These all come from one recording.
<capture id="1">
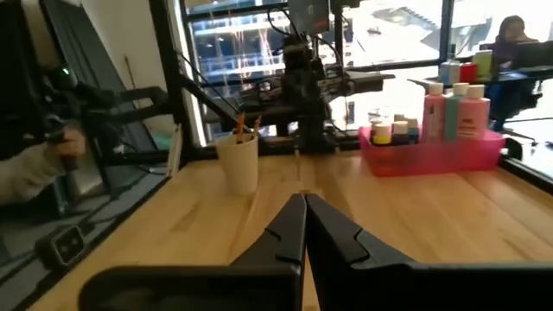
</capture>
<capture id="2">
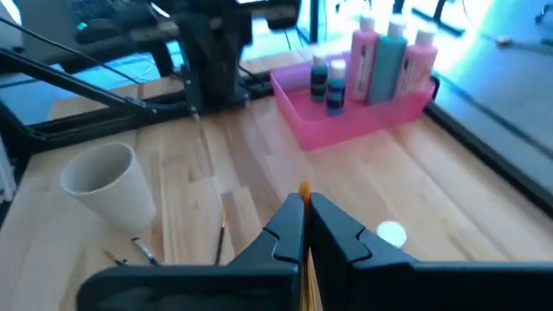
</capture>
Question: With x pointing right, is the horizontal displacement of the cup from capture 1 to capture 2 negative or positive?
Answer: Negative.

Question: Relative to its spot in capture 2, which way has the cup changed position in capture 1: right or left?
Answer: Right.

